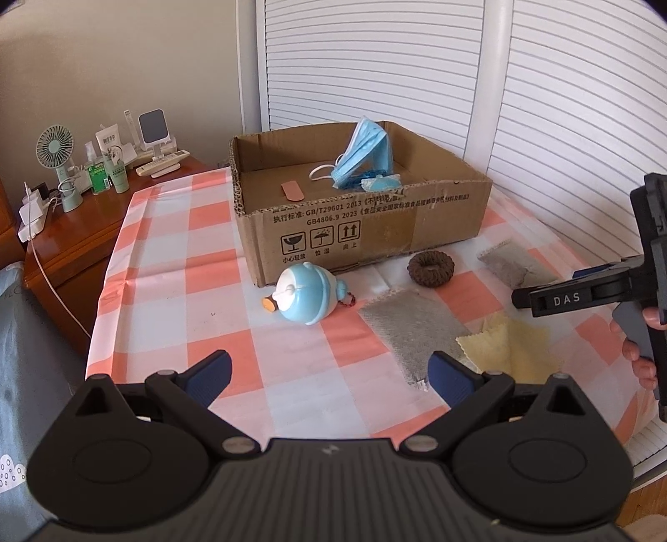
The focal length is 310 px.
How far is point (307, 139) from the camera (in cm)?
43.7
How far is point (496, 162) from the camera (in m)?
0.470
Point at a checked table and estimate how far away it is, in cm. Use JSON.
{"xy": [175, 267], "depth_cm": 29.6}
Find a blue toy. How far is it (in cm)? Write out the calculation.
Position in the image: (307, 298)
Opposite edges: (279, 278), (331, 312)
Apparent size = sqrt((331 - 279)^2 + (312 - 278)^2) = 62 px
True size ≈ 4.7 cm
Distance from the camera = focal length * true size / apparent size = 310 * 4.7 / 62 = 23.5 cm
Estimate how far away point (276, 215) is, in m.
0.228
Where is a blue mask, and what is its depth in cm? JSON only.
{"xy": [358, 151], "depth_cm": 35.5}
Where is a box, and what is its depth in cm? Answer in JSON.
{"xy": [375, 227], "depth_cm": 27.1}
